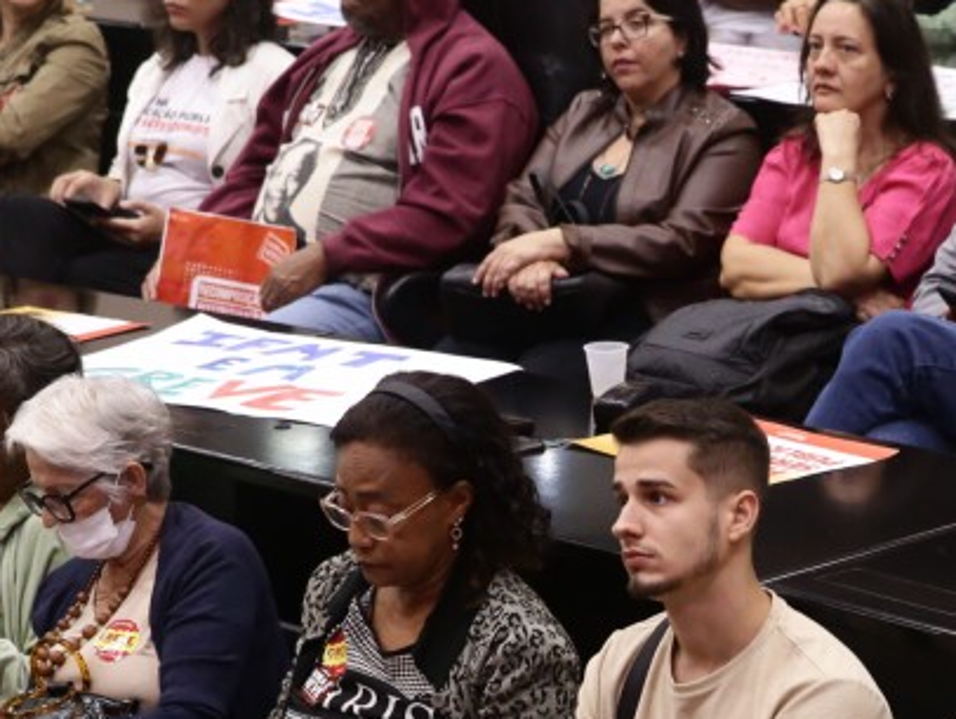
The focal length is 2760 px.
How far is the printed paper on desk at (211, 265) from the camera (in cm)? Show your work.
Edges: (167, 223), (296, 250)
Physical size ≈ 27.1 cm
Size in the image = √((296 − 167)² + (250 − 223)²) = 132 px
Distance from the camera = focal length × physical size / size in the image = 2760 × 27.1 / 132 = 566.6 cm
